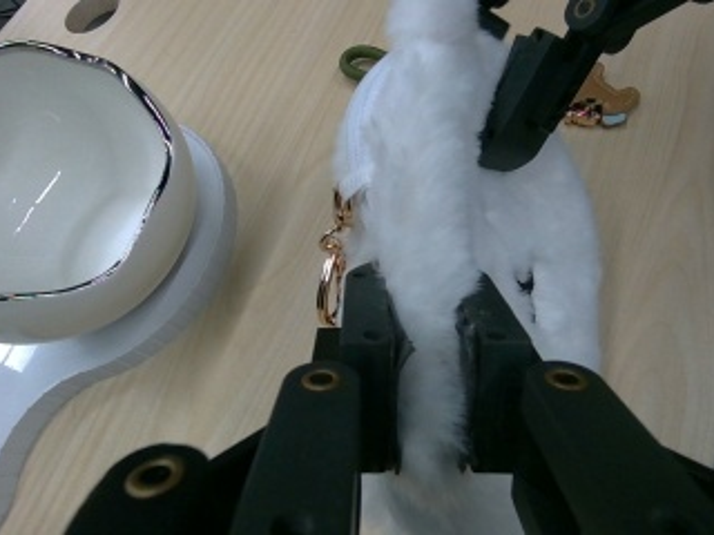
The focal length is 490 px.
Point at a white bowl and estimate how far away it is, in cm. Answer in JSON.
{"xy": [47, 172], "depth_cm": 24.7}
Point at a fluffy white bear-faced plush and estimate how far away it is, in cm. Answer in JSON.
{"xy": [458, 221], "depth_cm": 10.0}
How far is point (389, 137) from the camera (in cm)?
10.9
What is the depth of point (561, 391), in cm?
6.8
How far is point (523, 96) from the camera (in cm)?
11.3
